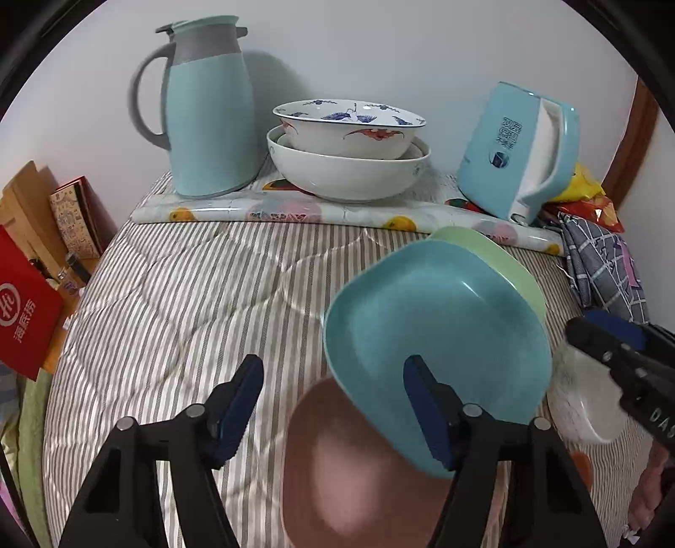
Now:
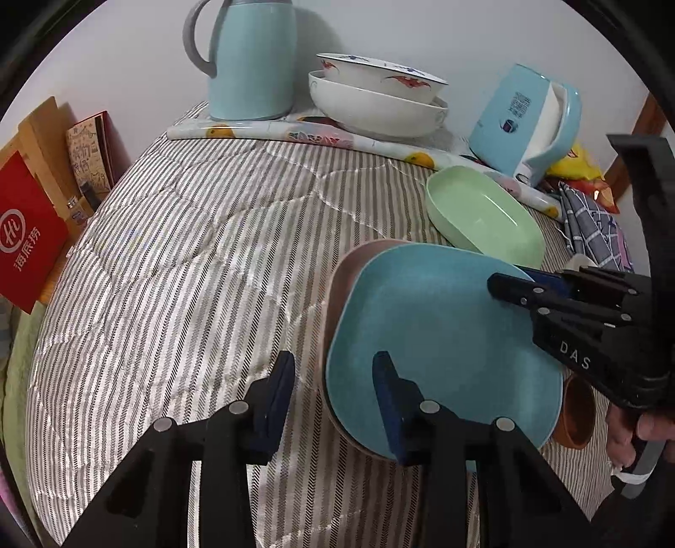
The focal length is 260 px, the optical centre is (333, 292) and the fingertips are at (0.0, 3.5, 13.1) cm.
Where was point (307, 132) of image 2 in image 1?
[270, 210]
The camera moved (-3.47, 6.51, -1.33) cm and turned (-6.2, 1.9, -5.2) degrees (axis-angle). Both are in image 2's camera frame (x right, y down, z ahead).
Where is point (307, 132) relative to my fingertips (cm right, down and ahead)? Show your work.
Same point in image 1: (270, 210)
Lens distortion: large, but it has little effect on this depth
With the camera's turn undone = (270, 210) rotated by (6.2, -1.9, 5.2) degrees = (267, 171)
Parallax in x = 267 - 307 = -40 px
Pixels from centre = 267 - 333 = -66 px
Depth = (focal length · move right - pixels from centre · move ahead) / parallax = (260 · (-3.47) - (-66) · (-1.33)) / (-40) = (-902.2 - 87.78) / (-40) = -989.98 / (-40) = 24.7 cm
Right of the camera ≈ -2.9 cm
Down from the camera ≈ -17.8 cm
Offset = (right, down, depth) - fingertips = (-2.9, -17.8, 24.7) - (0.0, 3.5, 13.1) = (-2.9, -21.3, 11.6) cm
Would the fingertips close on that exact spot? no
